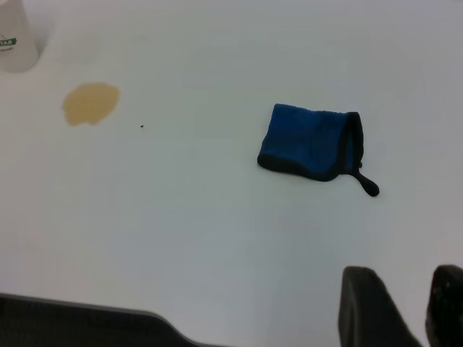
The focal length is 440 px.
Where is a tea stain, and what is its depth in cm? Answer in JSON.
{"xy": [89, 104], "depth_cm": 62.0}
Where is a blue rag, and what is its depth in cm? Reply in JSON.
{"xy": [315, 144], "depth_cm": 57.2}
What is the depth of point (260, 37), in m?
0.695
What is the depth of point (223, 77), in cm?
64.8
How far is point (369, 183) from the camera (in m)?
0.549
